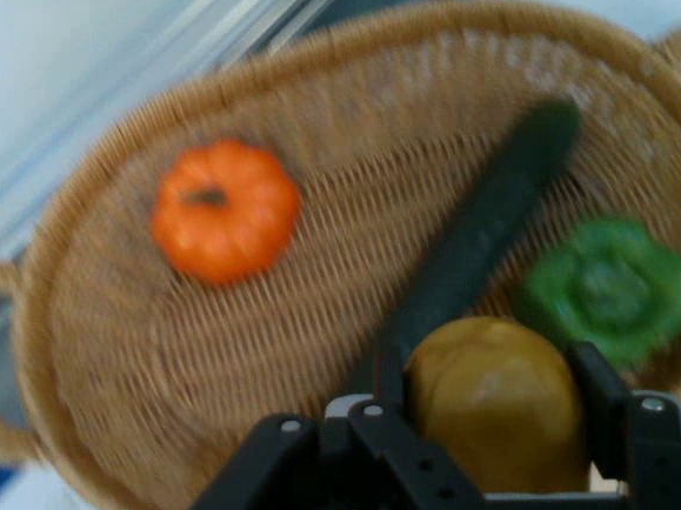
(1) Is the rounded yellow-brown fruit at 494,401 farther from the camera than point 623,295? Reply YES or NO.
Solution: NO.
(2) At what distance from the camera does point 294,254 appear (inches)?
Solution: Its depth is about 16.4 in.
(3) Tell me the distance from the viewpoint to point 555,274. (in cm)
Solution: That's 32.0 cm.
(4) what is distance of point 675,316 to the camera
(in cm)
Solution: Maybe 30.9 cm.
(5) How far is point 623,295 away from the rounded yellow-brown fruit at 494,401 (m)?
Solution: Around 0.186 m, point to point.
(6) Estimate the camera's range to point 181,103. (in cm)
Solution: Depth: 39.5 cm.
